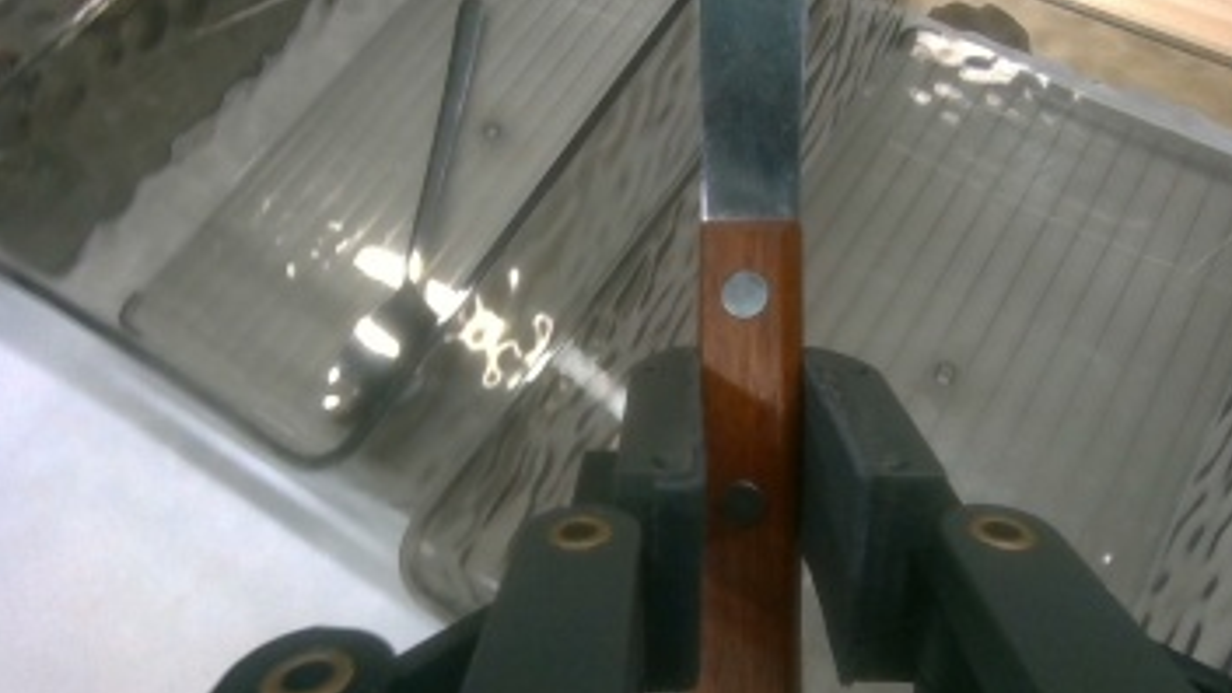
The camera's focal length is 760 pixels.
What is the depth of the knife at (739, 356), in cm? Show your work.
Actual size ≈ 1.1 cm
Opposite edges: (701, 356), (803, 357)
Size in pixels = √((803 - 701)² + (357 - 356)²) = 102 px
Depth = focal length × actual size / size in pixels = 760 × 1.1 / 102 = 8.2 cm
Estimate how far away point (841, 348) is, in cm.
24.2
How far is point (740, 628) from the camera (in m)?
0.09
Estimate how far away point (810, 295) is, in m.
0.25
